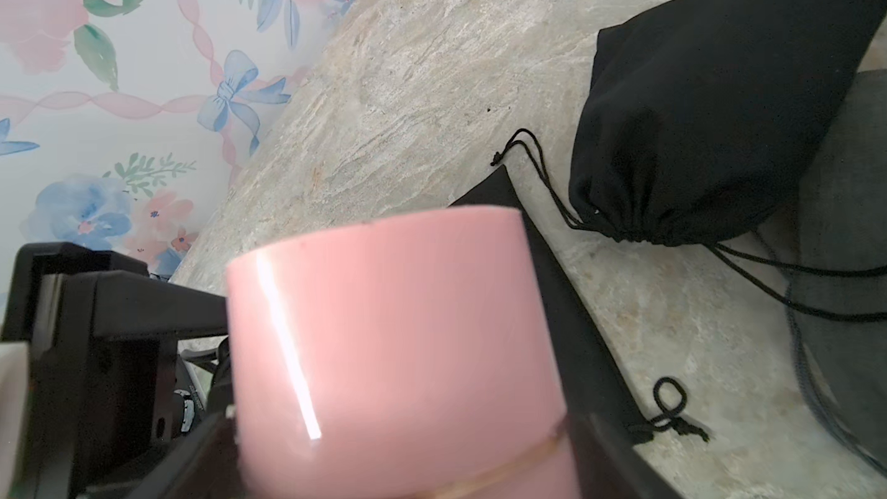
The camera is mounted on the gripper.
Looking down the gripper's axis, how far ahead of the tips is the drawstring located at 669,419?
142 mm
quick check: the drawstring located at 669,419 left or right of the tool tip
right
